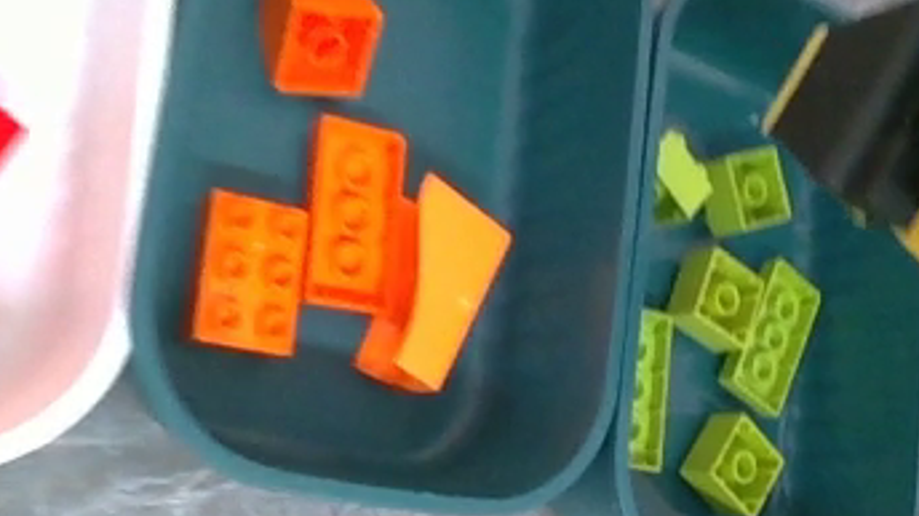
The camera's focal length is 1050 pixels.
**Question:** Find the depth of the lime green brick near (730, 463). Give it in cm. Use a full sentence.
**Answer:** Relative to the camera, the lime green brick near (730, 463) sits at a depth of 43.6 cm.

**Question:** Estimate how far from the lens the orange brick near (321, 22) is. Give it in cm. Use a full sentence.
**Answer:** The z-distance from the camera to the orange brick near (321, 22) is 35.0 cm.

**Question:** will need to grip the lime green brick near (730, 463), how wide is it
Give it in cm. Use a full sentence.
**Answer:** A gripper closing on the lime green brick near (730, 463) needs an opening of about 3.9 cm.

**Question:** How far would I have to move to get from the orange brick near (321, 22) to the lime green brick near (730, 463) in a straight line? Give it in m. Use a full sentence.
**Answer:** As the crow flies, the orange brick near (321, 22) to the lime green brick near (730, 463) is 0.240 m.

